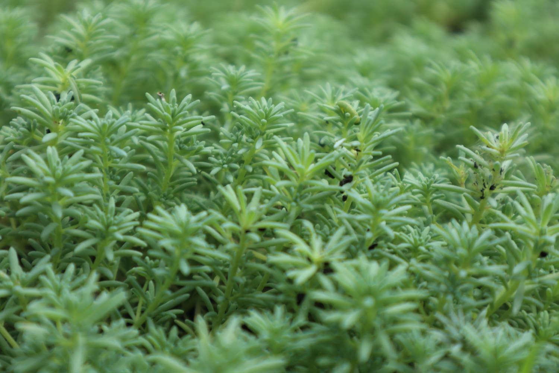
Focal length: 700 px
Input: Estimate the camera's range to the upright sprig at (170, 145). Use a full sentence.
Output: The camera sees the upright sprig at (170, 145) at a depth of 35.3 centimeters.
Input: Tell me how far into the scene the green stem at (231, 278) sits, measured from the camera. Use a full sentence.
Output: The z-distance from the camera to the green stem at (231, 278) is 33.0 centimeters.
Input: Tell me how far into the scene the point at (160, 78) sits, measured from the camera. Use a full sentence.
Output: In this image, the depth of the point at (160, 78) is roughly 46.3 centimeters.
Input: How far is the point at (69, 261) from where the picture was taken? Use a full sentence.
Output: The camera is separated from the point at (69, 261) by 34.0 centimeters.
